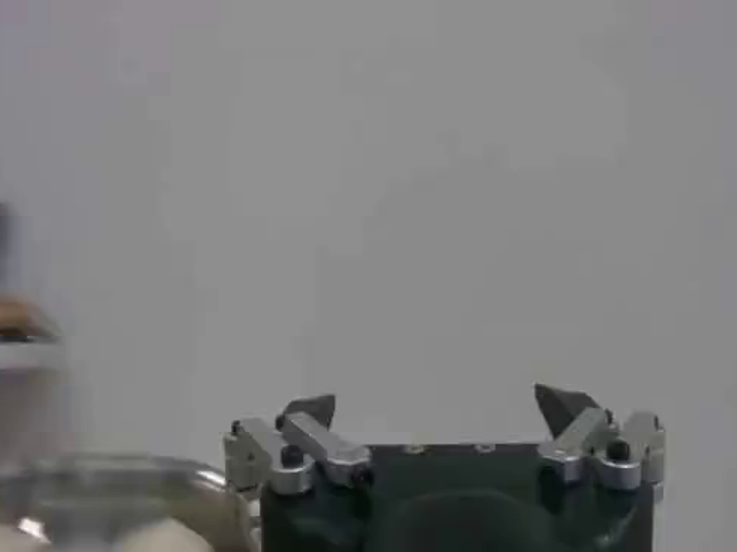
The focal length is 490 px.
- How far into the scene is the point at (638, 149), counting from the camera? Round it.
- Around 48 centimetres.
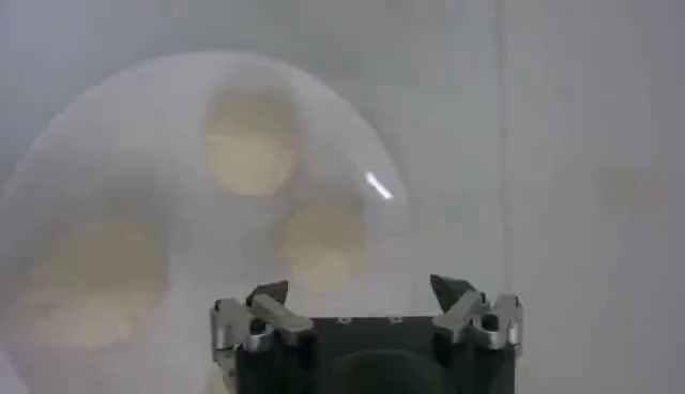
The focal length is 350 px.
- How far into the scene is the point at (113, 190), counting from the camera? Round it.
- Around 25 centimetres.
